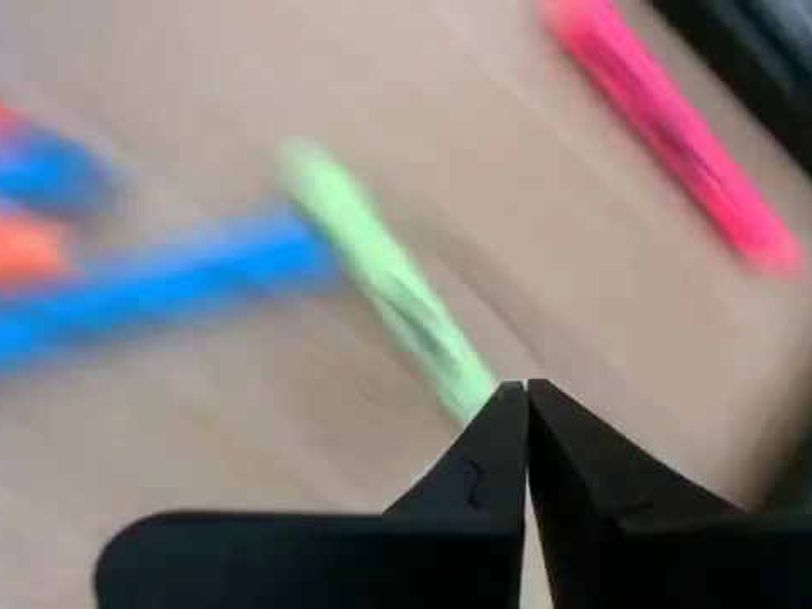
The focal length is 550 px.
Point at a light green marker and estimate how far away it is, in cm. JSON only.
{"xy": [334, 200], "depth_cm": 16.1}
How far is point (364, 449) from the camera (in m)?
0.17
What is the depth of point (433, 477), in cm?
6.6
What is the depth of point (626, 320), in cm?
18.8
